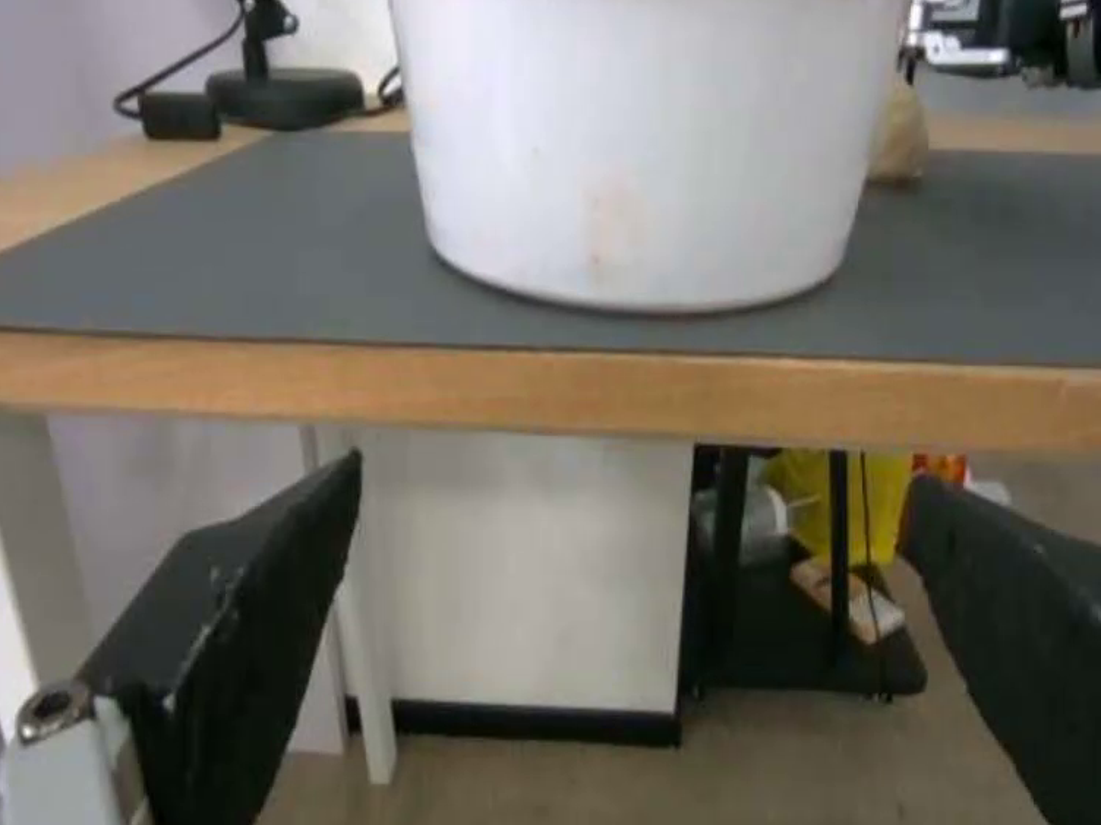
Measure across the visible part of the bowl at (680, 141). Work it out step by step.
True size ≈ 18.5 cm
Edge pixels: (412, 141), (873, 141)
Size in the image = 873 - 412 = 461 px
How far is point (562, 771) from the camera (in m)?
1.180
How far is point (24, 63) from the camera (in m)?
0.819
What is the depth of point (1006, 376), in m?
0.259
